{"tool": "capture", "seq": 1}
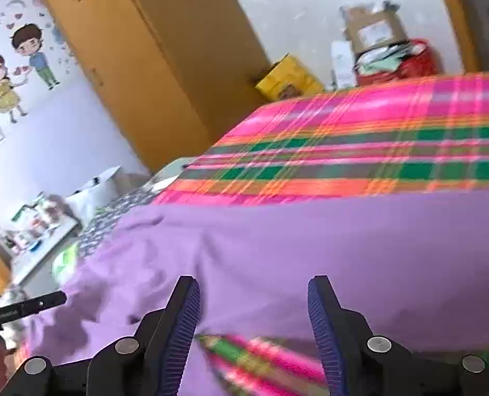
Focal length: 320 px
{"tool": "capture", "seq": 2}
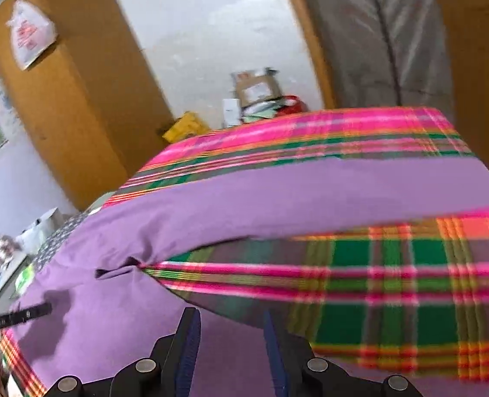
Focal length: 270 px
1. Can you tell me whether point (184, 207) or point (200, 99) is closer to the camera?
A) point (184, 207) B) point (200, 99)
A
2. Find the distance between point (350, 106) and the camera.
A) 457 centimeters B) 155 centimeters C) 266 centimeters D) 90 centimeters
B
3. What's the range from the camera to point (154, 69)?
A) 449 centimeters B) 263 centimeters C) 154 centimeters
C
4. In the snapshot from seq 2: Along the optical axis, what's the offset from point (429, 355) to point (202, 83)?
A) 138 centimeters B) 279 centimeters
A
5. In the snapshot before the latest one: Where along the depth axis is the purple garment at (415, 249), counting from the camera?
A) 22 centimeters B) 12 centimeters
A
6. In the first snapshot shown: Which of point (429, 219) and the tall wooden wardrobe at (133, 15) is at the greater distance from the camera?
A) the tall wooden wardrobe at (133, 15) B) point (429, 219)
A
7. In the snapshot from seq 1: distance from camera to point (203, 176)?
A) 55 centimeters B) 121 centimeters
A
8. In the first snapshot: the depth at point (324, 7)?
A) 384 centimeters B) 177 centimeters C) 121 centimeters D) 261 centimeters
C
